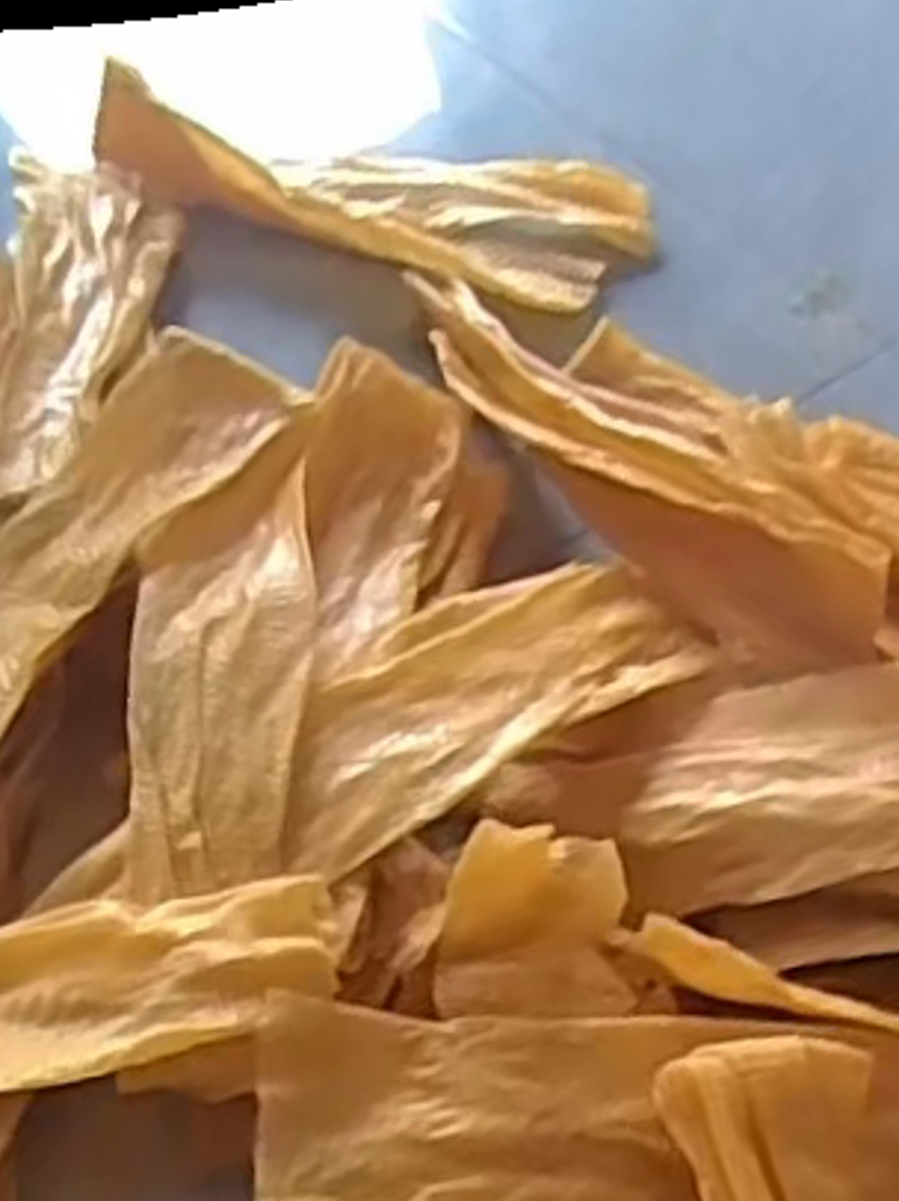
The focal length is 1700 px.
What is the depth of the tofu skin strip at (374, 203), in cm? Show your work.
Endpoints: (93, 135), (651, 254)
True size ≈ 34.0 cm
Size in pixels = √((651 − 93)² + (254 − 135)²) = 571 px
Depth = focal length × true size / size in pixels = 1700 × 34.0 / 571 = 101.2 cm
